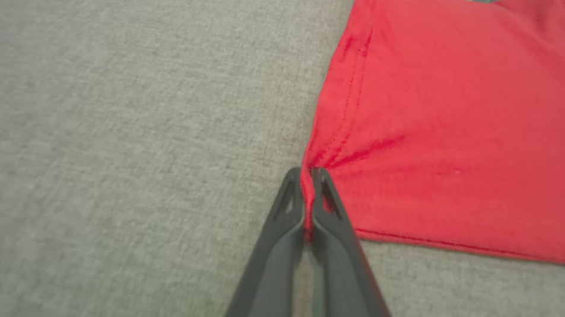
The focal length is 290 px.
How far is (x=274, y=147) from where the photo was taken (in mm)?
114

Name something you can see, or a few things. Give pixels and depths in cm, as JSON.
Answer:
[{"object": "red fabric", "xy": [453, 134], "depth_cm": 12.0}]

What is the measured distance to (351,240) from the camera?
0.074 metres

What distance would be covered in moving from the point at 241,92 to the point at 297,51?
42 mm

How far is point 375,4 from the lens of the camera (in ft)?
0.554

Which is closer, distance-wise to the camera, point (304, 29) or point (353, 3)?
point (304, 29)

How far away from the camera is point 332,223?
0.080 metres

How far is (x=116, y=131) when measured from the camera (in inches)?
4.49

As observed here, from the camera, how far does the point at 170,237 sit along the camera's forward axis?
9.2 centimetres

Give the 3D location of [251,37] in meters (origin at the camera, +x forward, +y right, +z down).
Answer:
(0.154, -0.016, -0.065)

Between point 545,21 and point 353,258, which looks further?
point 545,21

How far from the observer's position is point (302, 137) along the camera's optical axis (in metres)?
0.117

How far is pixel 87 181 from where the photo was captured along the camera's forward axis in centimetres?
10.2

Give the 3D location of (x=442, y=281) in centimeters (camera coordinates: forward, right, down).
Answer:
(8.9, 5.2, 4.0)

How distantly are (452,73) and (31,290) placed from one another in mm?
188

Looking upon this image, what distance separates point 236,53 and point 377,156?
86mm

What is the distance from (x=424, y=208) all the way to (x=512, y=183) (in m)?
0.043

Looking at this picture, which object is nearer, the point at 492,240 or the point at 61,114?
the point at 492,240
